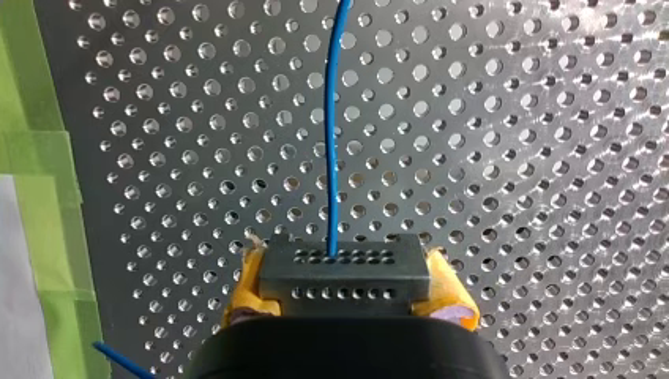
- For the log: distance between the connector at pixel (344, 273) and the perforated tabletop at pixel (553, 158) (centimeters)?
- 21.3 cm
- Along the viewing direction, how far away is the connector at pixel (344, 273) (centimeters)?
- 11.4 cm
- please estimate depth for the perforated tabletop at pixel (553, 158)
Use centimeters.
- 28.0 cm
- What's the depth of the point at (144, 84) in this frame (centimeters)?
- 27.7 cm
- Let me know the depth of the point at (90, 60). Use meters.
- 0.274 m
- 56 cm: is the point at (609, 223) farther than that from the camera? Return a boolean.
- False
